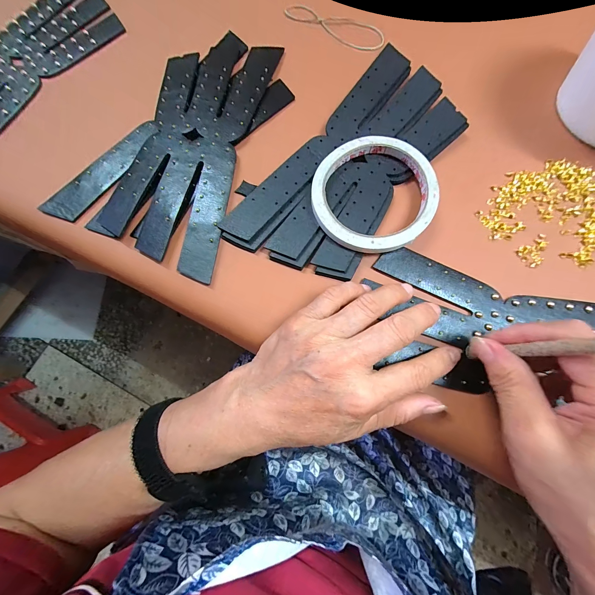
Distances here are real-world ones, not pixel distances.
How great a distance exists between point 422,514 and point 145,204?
1.479 ft

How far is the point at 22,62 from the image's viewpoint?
0.258m

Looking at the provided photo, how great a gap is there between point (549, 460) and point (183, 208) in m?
0.265

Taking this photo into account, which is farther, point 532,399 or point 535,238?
point 535,238

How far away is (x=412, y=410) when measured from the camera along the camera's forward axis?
0.169 metres

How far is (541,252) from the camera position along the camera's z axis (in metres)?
0.213

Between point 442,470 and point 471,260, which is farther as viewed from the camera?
point 442,470

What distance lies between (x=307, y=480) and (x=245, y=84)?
0.362 metres

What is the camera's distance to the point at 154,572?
147 millimetres

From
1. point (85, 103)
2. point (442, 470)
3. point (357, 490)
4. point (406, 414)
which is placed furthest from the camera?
point (442, 470)

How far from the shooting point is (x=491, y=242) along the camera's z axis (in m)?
0.216

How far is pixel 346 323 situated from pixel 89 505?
0.207m

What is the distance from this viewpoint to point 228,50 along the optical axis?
0.258 metres

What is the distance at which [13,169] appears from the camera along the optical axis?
0.272 m

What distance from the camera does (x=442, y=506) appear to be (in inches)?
12.96

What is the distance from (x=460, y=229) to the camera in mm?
218

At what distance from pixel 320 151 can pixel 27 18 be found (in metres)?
0.315

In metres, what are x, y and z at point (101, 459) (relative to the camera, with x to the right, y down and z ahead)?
(-0.141, 0.116, 0.199)

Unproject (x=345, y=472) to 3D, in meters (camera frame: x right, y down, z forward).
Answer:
(0.046, 0.169, 0.267)

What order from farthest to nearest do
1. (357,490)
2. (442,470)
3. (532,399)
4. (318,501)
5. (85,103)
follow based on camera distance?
(442,470) → (85,103) → (357,490) → (318,501) → (532,399)

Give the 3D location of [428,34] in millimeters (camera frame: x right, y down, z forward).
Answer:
(121, -243, 257)

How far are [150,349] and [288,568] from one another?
3.203ft

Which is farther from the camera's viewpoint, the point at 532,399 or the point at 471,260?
the point at 471,260
